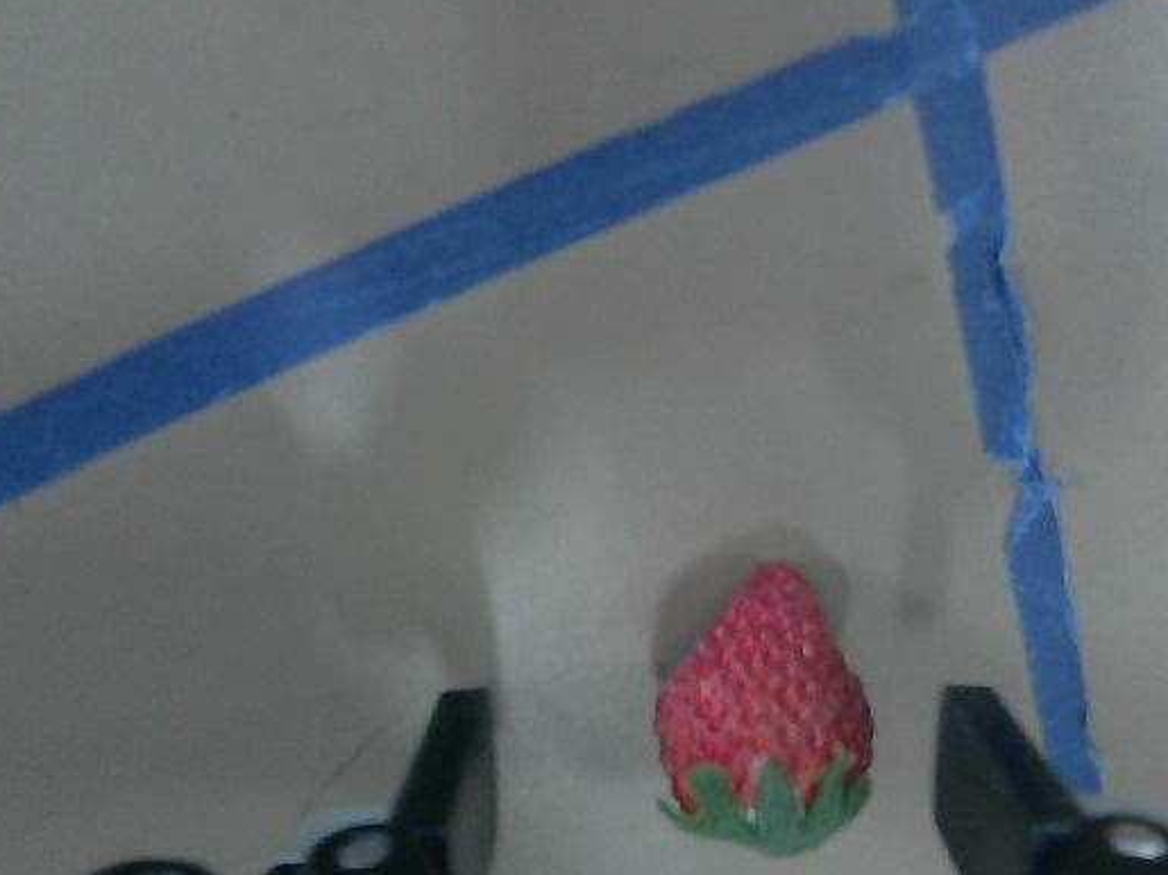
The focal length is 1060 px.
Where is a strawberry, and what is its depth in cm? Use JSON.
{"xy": [763, 717], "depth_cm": 14.1}
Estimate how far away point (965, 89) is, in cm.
13.3
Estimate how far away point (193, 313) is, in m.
0.121
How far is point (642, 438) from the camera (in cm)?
14.3
